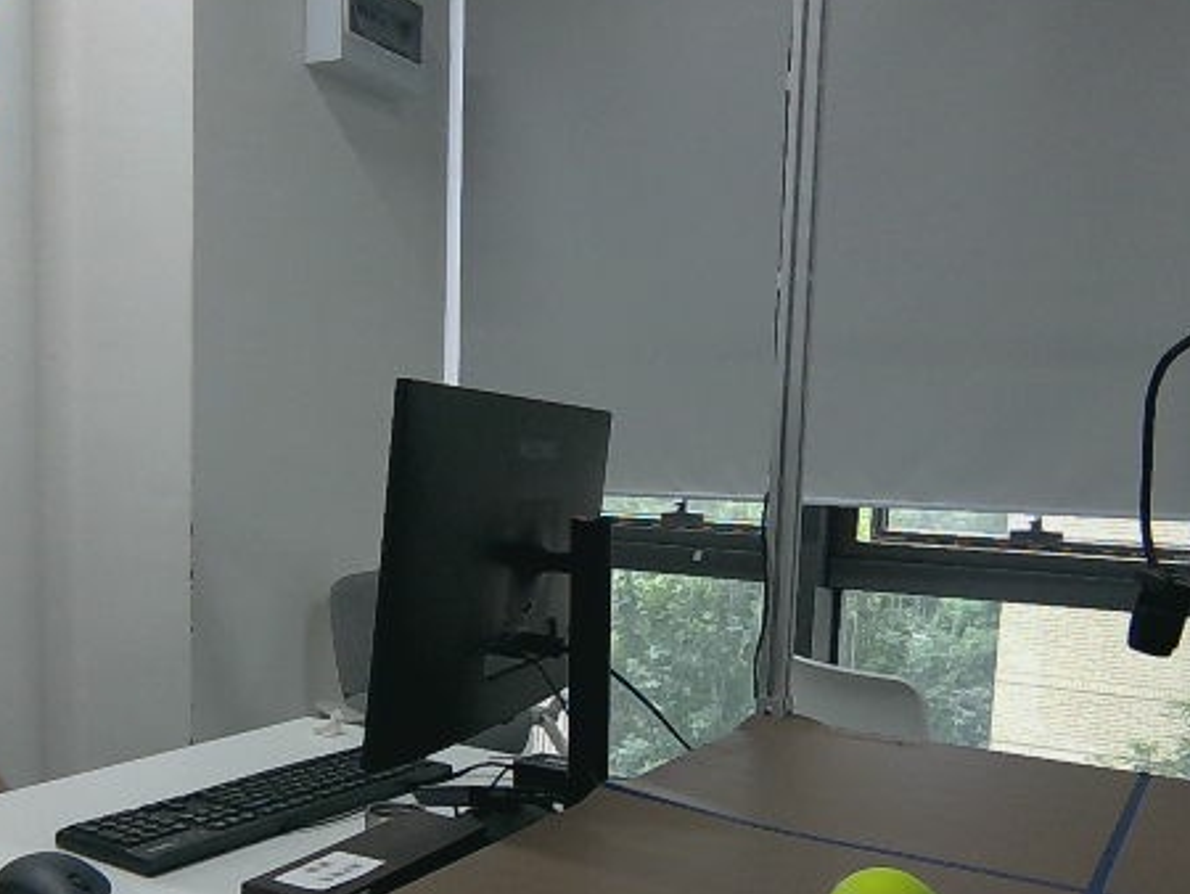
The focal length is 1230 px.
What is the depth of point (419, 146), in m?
2.74
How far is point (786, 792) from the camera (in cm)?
109.6
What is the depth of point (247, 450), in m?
2.35
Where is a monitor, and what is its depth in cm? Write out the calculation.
Position in the image: (495, 538)
Endpoints: (487, 728), (517, 396)
Apparent size = √((517 - 487)² + (728 - 396)²) = 333 px
Actual size ≈ 31.3 cm
Depth = focal length · actual size / apparent size = 1230 · 31.3 / 333 = 115.6 cm
